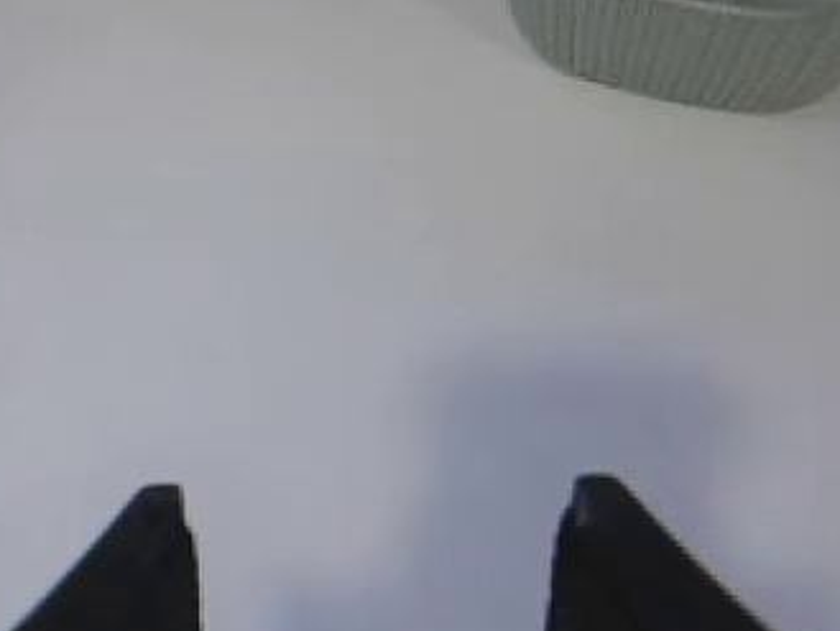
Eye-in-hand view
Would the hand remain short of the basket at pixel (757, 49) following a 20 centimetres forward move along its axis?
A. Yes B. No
A
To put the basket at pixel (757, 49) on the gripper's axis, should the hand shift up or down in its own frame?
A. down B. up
A
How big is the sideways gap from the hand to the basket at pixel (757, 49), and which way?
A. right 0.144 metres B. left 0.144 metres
A
